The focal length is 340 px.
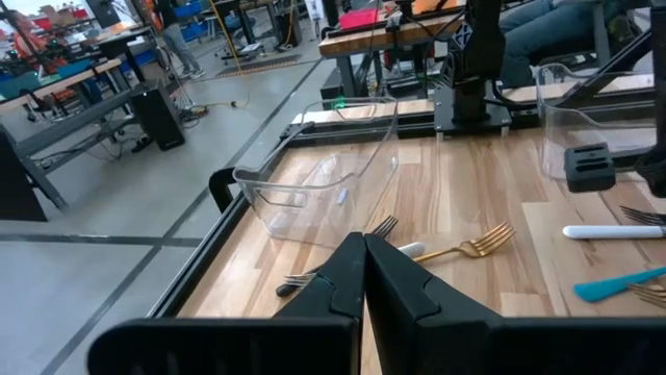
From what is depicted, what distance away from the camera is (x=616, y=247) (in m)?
0.351

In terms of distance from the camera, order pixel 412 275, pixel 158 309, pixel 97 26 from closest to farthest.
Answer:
pixel 412 275, pixel 158 309, pixel 97 26

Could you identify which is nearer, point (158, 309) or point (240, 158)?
point (158, 309)

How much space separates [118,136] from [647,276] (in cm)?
445.7

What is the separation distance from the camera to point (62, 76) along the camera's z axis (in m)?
2.991

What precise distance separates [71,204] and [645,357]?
11.618 feet

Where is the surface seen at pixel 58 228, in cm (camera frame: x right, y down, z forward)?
(-206.7, 28.6, 249.7)

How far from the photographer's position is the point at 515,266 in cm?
36.1

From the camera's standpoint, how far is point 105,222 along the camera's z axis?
2415 millimetres

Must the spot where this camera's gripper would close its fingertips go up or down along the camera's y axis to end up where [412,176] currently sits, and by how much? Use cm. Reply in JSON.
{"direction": "up", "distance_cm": 4.1}

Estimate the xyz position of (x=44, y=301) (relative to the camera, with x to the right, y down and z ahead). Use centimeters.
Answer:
(-161.0, 61.5, 184.8)

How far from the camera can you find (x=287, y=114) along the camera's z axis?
10.853ft

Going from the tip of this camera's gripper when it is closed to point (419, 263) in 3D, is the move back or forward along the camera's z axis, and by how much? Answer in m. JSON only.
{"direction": "forward", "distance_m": 0.285}

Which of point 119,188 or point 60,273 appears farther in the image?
point 119,188

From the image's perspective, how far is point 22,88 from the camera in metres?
2.684

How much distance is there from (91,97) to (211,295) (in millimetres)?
3925

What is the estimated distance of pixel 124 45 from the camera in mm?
3470

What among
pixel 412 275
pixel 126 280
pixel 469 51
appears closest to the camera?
pixel 412 275

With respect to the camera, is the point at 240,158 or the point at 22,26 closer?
the point at 240,158

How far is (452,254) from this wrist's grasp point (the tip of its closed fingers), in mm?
315

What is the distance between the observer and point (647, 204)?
387 millimetres

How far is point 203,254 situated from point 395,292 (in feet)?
1.477

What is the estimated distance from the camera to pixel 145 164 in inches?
122.81

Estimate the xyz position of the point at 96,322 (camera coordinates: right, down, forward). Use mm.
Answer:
(-1164, 643, 1627)

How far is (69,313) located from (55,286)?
326mm

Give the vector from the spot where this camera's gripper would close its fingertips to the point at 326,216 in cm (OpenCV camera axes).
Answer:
(-2.1, 1.3, 30.9)

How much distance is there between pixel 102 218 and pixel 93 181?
0.831m
